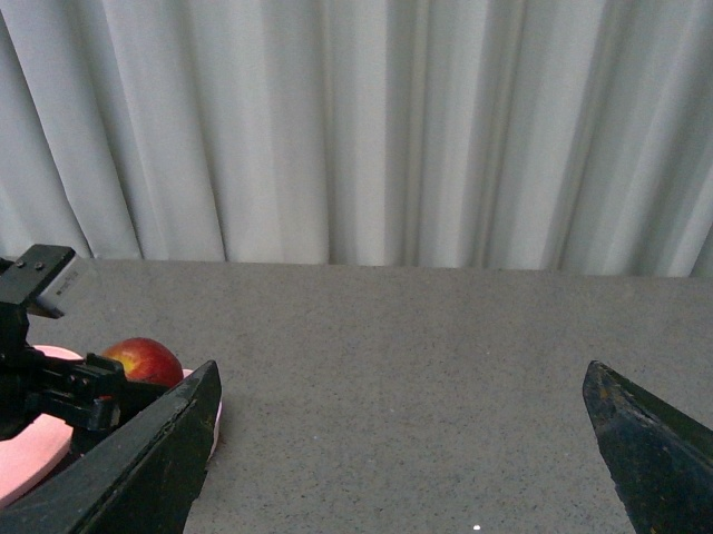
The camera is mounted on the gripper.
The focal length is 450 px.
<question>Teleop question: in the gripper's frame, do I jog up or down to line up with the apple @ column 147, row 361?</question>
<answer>down</answer>
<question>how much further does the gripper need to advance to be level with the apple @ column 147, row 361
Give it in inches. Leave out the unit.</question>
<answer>8</answer>
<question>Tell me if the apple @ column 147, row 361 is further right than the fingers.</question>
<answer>No</answer>
